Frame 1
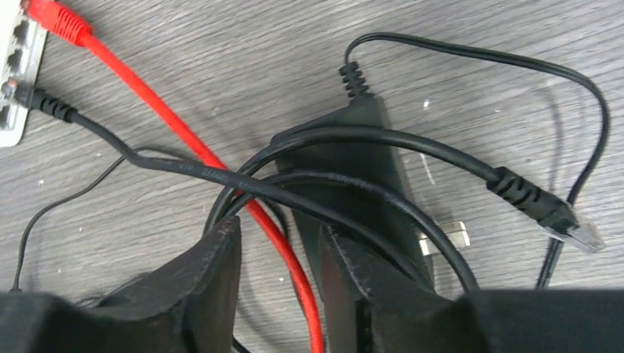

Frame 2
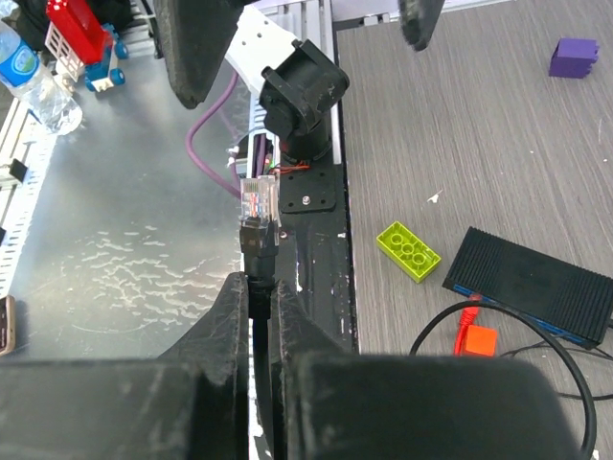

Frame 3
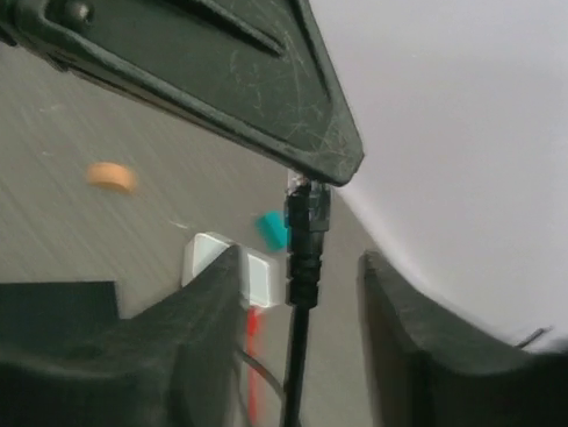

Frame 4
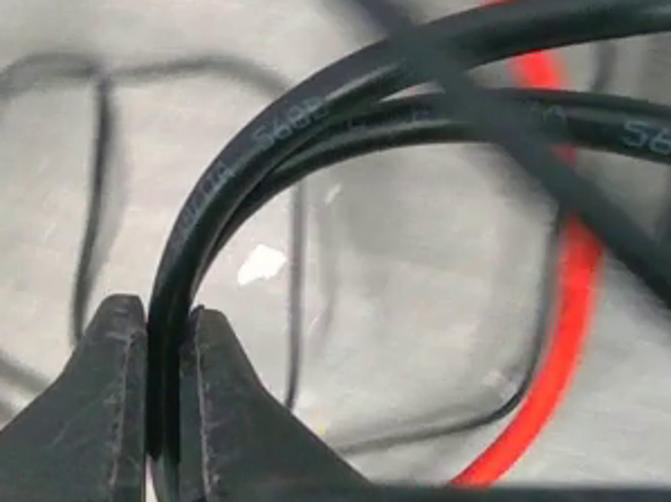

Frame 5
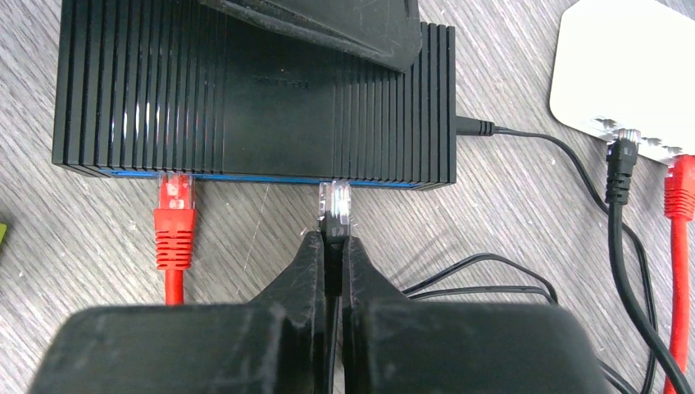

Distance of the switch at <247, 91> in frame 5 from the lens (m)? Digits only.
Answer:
0.121
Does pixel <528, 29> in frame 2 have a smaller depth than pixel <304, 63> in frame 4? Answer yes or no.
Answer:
no
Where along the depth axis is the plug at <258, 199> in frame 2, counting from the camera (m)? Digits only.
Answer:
0.126
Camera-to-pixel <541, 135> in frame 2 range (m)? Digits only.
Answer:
0.519
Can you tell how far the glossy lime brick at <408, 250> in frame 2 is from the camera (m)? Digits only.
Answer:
0.464
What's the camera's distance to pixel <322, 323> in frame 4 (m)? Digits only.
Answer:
0.245
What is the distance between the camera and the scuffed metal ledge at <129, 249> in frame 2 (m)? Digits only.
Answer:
0.535
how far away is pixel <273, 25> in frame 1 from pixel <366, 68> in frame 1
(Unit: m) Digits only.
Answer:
0.044
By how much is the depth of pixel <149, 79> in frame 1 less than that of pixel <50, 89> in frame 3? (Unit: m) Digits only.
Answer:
0.380
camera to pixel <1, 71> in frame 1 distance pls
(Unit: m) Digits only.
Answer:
0.183
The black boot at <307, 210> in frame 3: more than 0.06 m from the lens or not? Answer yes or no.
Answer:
yes
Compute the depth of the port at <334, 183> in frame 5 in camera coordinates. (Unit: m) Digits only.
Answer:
0.131
